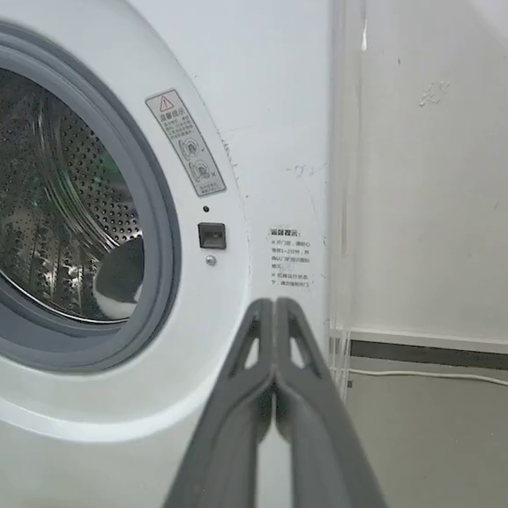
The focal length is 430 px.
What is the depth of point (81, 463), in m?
0.507
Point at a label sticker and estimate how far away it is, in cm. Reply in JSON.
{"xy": [166, 106], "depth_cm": 31.6}
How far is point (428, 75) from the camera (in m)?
0.703
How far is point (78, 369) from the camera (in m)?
0.469
